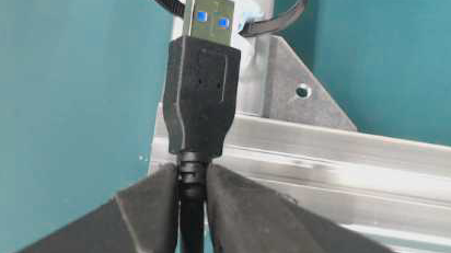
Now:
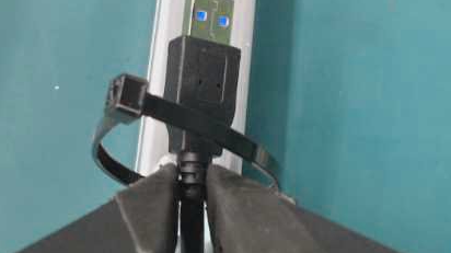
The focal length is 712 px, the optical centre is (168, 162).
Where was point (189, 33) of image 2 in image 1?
moved
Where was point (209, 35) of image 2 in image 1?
moved
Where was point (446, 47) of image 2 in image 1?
out of view
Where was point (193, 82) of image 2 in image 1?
moved
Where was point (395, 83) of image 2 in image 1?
out of view
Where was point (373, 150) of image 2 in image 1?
[403, 12]
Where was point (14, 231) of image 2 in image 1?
[62, 76]
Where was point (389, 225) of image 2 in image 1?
[417, 79]
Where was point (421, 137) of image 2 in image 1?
out of view
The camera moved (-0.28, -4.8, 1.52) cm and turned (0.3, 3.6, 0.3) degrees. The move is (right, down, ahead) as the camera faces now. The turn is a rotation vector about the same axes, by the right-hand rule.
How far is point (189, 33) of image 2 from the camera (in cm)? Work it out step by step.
In image 1: it moved, so can't triangulate
Depth ≈ 16.2 cm
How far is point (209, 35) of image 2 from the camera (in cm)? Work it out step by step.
In image 1: it moved, so can't triangulate
Depth ≈ 16.4 cm
